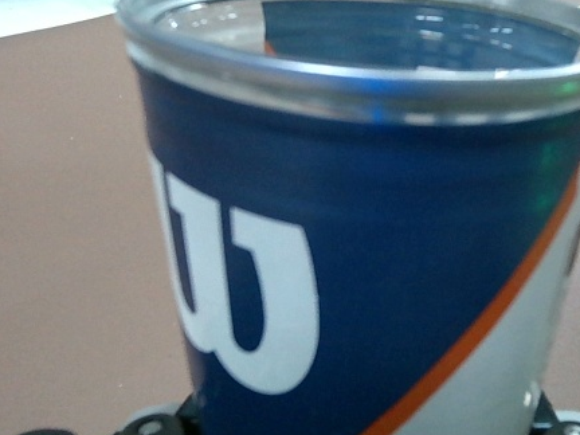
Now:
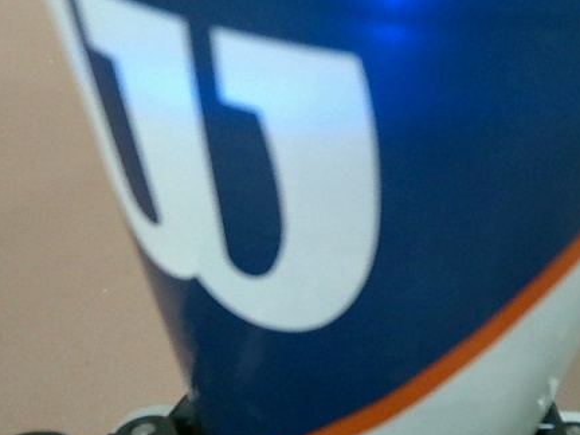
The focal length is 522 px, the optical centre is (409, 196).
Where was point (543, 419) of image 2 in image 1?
on the gripper
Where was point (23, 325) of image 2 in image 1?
[40, 422]
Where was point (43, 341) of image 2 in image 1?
out of view
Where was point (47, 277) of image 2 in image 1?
[64, 369]
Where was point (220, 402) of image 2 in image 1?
on the gripper
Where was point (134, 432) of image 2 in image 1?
on the gripper
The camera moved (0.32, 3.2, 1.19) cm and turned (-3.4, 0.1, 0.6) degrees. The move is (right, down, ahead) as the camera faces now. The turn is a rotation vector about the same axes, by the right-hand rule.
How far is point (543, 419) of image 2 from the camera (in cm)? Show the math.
In image 1: it moves with the camera, so can't triangulate
Depth by eye ≈ 11.9 cm
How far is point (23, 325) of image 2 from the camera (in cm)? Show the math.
In image 1: (40, 422)
Lens distortion: small
With the camera's turn undone = (40, 422) rotated by (3.4, -0.1, -0.6) degrees = (50, 390)
Shift in y = 390 − 325 = 65 px
Pixels from centre = 390 − 196 = 194 px
Depth = (focal length × move down − pixels from centre × move ahead) / shift = (522 × 3.2 − 194 × 1.19) / 65 = (1670.4 − 230.86) / 65 = 1439.54 / 65 = 22.1 cm
